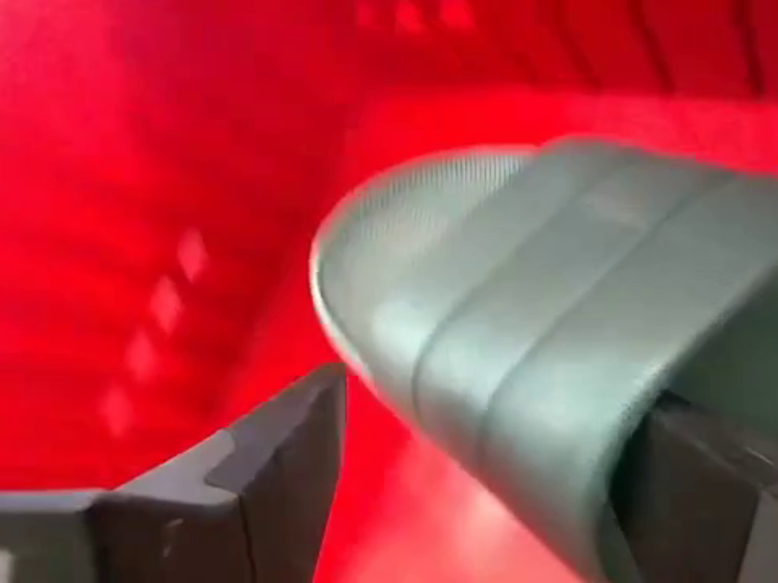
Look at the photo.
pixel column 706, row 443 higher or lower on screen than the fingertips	lower
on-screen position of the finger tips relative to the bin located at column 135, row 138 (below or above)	below
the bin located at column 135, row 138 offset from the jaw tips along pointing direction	17 cm
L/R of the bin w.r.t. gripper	left
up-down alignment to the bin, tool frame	up 4 cm
